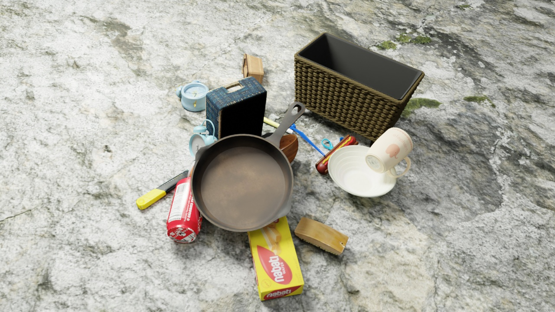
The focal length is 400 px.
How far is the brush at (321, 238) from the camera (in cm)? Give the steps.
Opposite edges: (297, 224), (345, 247)
Real size parallel to the image plane: about 12.0 cm
Apparent size = sqrt((345 - 297)^2 + (247 - 224)^2) = 53 px
Distance from the camera = focal length * real size / apparent size = 400 * 12.0 / 53 = 90.6 cm
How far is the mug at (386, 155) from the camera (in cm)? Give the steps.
Opposite edges: (392, 127), (392, 177)
Real size parallel to the image plane: about 12.7 cm
Apparent size = 177 - 127 = 50 px
Distance from the camera = focal length * real size / apparent size = 400 * 12.7 / 50 = 101.6 cm
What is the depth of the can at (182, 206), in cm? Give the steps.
Opposite edges: (189, 177), (176, 242)
Real size parallel to the image plane: about 15.2 cm
Apparent size = sqrt((189 - 176)^2 + (242 - 177)^2) = 66 px
Distance from the camera = focal length * real size / apparent size = 400 * 15.2 / 66 = 92.1 cm
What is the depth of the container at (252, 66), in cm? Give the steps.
Opposite edges: (243, 54), (261, 83)
Real size parallel to the image plane: about 11.3 cm
Apparent size = sqrt((261 - 243)^2 + (83 - 54)^2) = 34 px
Distance from the camera = focal length * real size / apparent size = 400 * 11.3 / 34 = 132.9 cm
